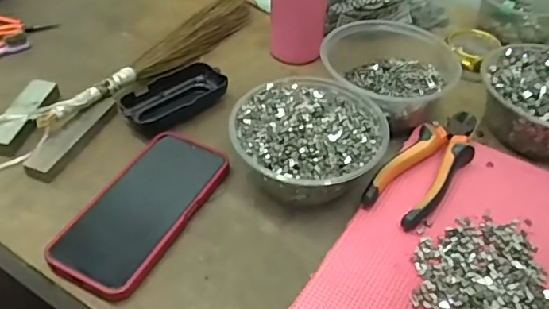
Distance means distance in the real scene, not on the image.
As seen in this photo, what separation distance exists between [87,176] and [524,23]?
0.552 m

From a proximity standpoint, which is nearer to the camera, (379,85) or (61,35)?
(379,85)

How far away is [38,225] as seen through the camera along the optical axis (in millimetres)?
453

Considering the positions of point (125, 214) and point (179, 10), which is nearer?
point (125, 214)

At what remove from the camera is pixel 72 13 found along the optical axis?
68.5 centimetres

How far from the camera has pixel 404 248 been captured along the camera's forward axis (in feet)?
1.420

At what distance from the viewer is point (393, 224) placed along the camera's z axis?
44.6 cm

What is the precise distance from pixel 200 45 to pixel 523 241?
1.308 feet

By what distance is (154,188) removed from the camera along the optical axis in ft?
1.588

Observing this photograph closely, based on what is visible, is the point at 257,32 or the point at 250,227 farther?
the point at 257,32

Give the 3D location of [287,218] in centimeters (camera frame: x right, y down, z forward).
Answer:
(1.1, 5.5, 47.0)

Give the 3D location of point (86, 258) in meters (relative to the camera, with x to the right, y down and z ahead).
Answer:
(-0.150, 0.083, 0.430)

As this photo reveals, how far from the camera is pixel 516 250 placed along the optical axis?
430 mm

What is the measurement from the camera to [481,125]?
0.569 meters

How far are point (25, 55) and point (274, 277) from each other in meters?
0.408

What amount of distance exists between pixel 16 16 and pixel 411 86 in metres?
0.492

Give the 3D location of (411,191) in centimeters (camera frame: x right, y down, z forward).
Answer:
(11.9, 3.2, 46.8)

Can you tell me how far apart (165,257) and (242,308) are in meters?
0.076

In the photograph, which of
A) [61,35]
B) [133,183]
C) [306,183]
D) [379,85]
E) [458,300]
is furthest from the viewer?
[61,35]

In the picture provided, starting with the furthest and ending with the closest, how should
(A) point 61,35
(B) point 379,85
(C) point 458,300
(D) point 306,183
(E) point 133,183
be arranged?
(A) point 61,35
(B) point 379,85
(E) point 133,183
(D) point 306,183
(C) point 458,300

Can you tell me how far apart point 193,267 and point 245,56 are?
0.966ft

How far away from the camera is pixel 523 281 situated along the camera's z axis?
410 mm

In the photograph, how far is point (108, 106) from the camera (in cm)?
54.6
